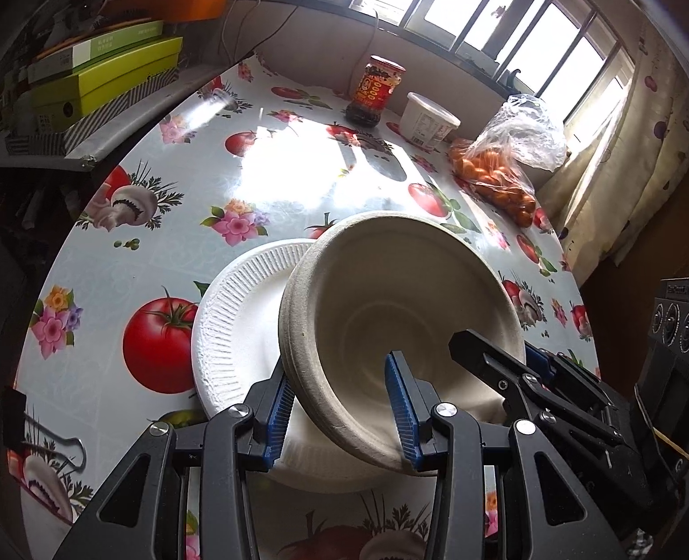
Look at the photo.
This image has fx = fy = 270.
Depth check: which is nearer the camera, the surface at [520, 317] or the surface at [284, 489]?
the surface at [284, 489]
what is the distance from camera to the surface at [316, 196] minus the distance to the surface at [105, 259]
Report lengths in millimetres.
122 millimeters
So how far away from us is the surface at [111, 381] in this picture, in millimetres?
117 millimeters
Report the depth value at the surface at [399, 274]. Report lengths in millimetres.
162 millimeters
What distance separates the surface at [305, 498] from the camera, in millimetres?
125 millimeters
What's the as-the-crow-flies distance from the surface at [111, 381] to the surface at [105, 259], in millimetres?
99 millimeters
